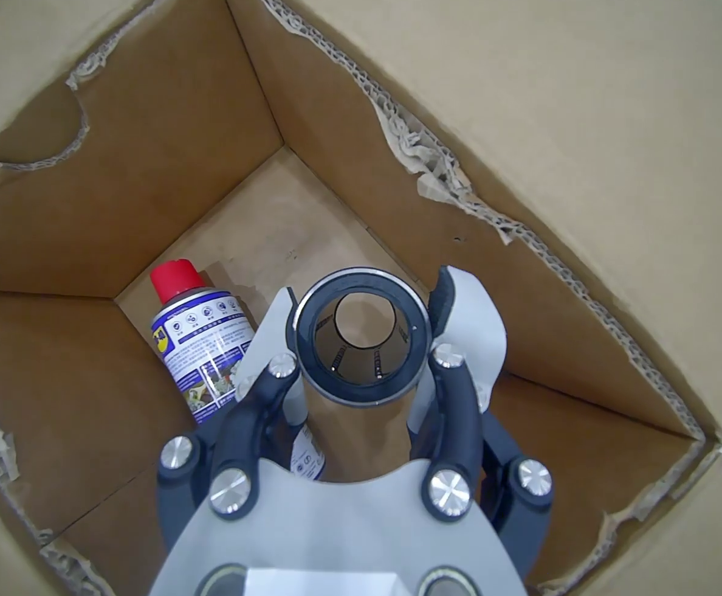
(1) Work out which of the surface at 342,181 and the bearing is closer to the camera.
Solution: The bearing.
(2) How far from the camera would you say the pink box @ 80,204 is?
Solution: Not in the image.
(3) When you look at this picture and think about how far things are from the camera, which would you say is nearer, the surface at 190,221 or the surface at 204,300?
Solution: The surface at 204,300.
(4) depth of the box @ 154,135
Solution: Roughly 166 mm.
